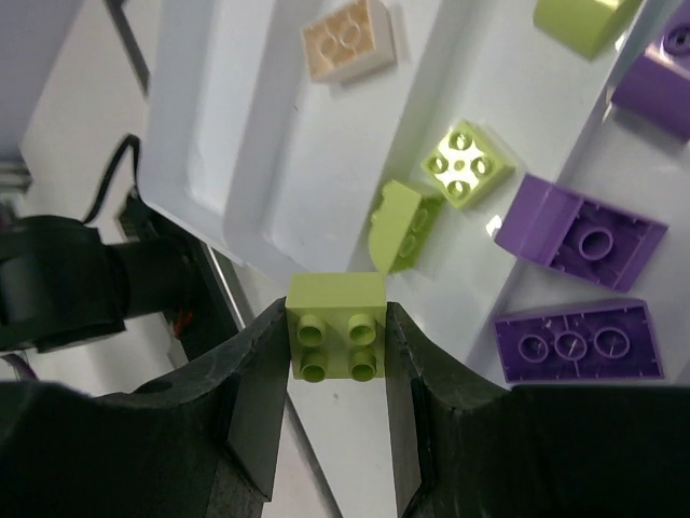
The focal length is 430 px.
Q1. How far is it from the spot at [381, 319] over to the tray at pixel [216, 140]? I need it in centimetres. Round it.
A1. 26 cm.

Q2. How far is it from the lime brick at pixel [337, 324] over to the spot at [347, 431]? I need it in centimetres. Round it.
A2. 19 cm.

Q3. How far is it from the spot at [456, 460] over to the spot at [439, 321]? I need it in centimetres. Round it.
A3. 20 cm.

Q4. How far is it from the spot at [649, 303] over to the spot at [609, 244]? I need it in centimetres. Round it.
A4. 5 cm.

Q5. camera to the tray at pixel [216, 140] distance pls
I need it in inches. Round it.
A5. 13 in.

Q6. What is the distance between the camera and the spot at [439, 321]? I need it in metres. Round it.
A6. 0.25 m.

